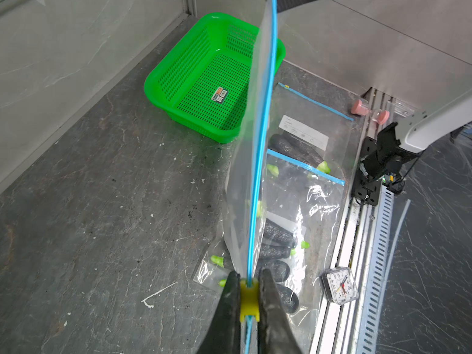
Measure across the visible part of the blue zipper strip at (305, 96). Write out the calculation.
True size ≈ 26.7 cm
Endpoints: (278, 83), (353, 120)
Size in the image = √((353 − 278)² + (120 − 83)²) = 84 px
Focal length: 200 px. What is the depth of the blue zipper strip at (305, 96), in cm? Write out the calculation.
Depth = focal length × true size / size in the image = 200 × 26.7 / 84 = 63.6 cm
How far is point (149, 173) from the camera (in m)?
0.49
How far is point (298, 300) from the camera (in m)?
0.42
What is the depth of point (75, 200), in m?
0.44
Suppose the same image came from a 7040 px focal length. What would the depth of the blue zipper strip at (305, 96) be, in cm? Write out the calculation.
Depth = focal length × true size / size in the image = 7040 × 26.7 / 84 = 2237.7 cm
